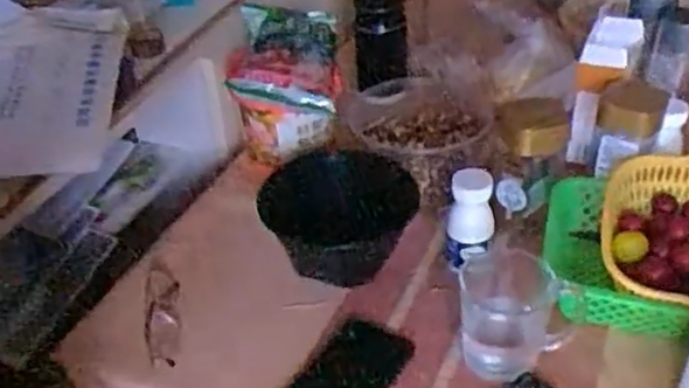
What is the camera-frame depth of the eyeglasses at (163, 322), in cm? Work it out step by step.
Opposite edges: (161, 265), (158, 366)
Real size parallel to the image plane ~ 10.3 cm
Size in pixels = sqrt((161 - 158)**2 + (366 - 265)**2) = 101 px
Focal length ~ 780 px
Distance from the camera = focal length * real size / size in pixels = 780 * 10.3 / 101 = 79.5 cm
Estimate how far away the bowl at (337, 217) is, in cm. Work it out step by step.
Opposite edges: (256, 206), (419, 206)
Real size parallel to the image plane ~ 18.0 cm
Size in pixels = 419 - 256 = 163 px
Distance from the camera = focal length * real size / size in pixels = 780 * 18.0 / 163 = 86.1 cm
